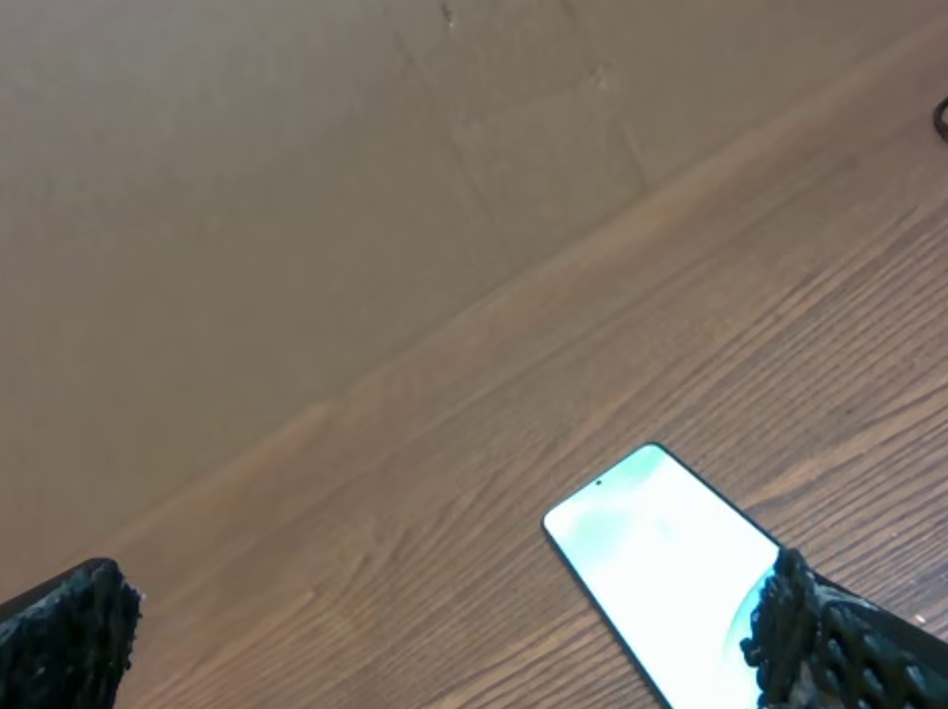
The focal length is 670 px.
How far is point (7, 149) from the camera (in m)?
0.513
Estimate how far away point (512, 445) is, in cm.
42.4
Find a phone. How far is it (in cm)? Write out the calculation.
Location: (667, 553)
Opposite edges: (625, 643), (774, 540)
Apparent span = √((774 - 625)² + (643 - 540)²) = 181 px
True span ≈ 7.4 cm
Depth = focal length · true span / apparent span = 670 · 7.4 / 181 = 27.4 cm
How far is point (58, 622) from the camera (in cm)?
7.9
